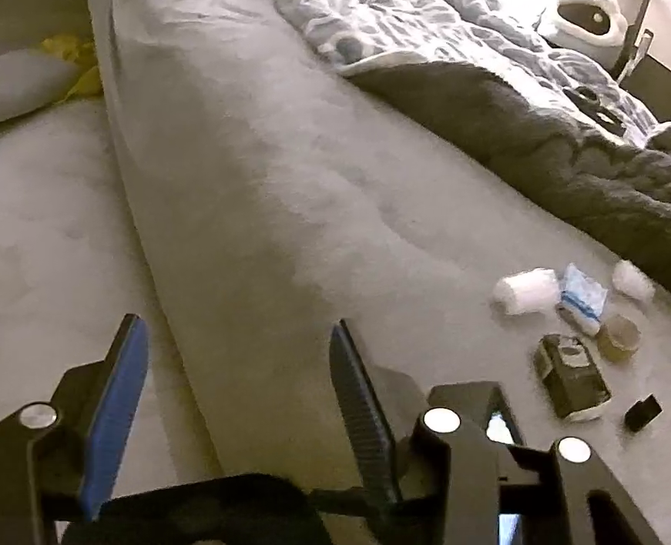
Does the surface at x=287, y=355 fall at a range of less than 29 cm from the camera?
A: No
B: Yes

A: No

is the surface at x=323, y=323 further away than 20 cm from cam
A: No
B: Yes

B: Yes

Does the surface at x=65, y=408 fall at a range of less than 5 cm from the camera?
A: No
B: Yes

A: No

Tell me the distance between the camera and the surface at x=253, y=96.
A: 55.1 cm
B: 255.5 cm
C: 550.5 cm
D: 118.6 cm

A: 55.1 cm

